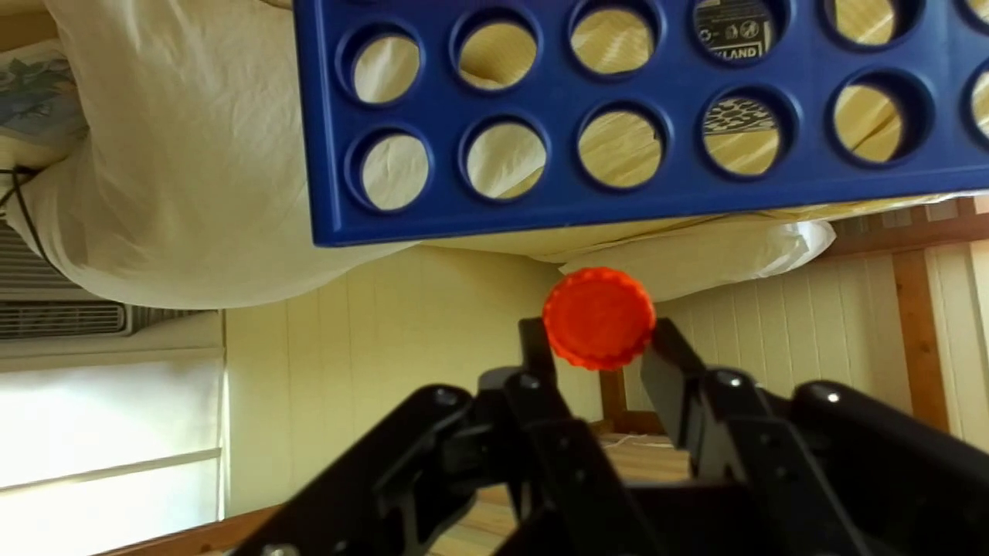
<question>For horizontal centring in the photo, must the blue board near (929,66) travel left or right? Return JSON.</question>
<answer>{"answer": "left"}</answer>
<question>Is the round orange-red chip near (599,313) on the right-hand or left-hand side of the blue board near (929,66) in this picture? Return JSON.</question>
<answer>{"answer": "left"}</answer>
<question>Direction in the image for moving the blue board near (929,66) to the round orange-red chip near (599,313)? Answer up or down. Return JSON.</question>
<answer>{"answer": "down"}</answer>
